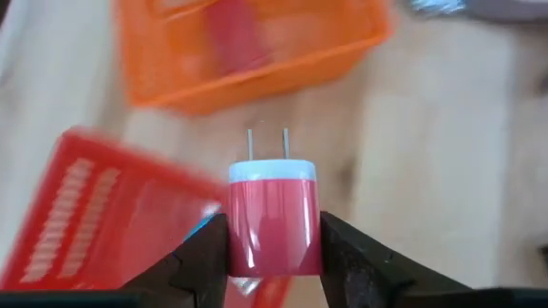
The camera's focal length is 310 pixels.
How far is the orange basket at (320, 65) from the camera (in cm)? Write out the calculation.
True span: about 14.0 cm
Edge pixels: (122, 57), (360, 57)
Span in pixels = 360 - 122 = 238 px
Distance from the camera = focal length * true span / span in pixels = 310 * 14.0 / 238 = 18.2 cm
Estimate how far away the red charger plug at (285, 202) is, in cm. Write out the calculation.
True span: about 2.8 cm
Edge pixels: (227, 204), (318, 201)
Span in pixels = sqrt((318 - 227)^2 + (204 - 201)^2) = 91 px
Distance from the camera = focal length * true span / span in pixels = 310 * 2.8 / 91 = 9.5 cm
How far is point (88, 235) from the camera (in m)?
0.217
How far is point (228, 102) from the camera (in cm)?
21.1
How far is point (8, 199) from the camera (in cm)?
24.8
